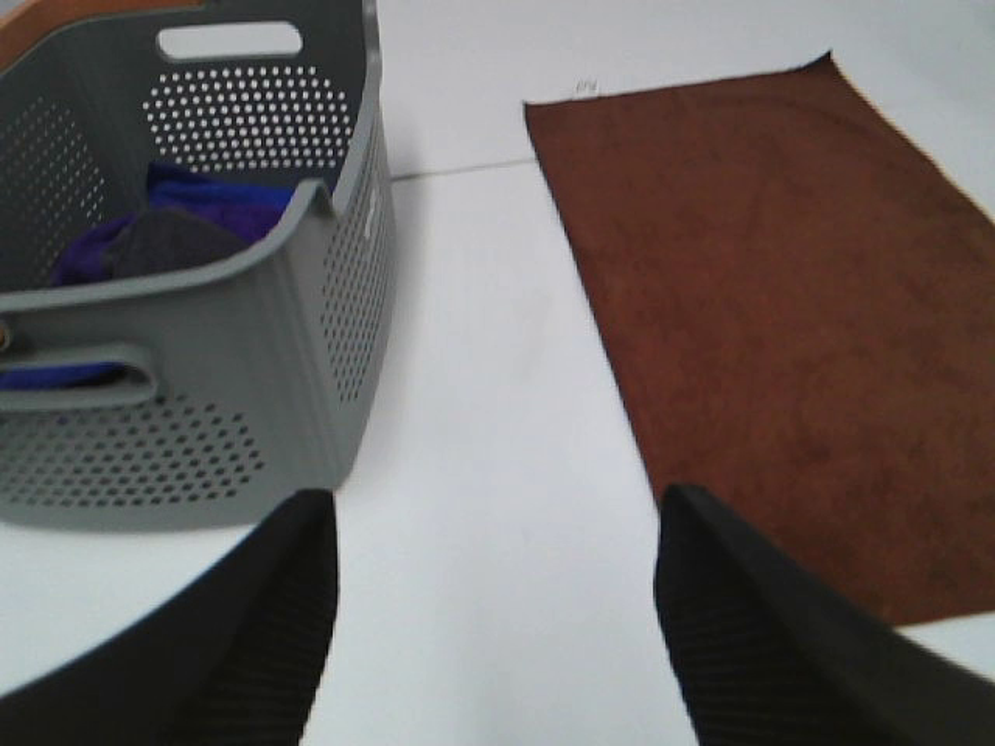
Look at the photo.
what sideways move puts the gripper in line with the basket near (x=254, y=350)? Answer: left: 11.0 centimeters
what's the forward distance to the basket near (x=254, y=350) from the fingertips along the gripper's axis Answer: approx. 23.6 centimeters
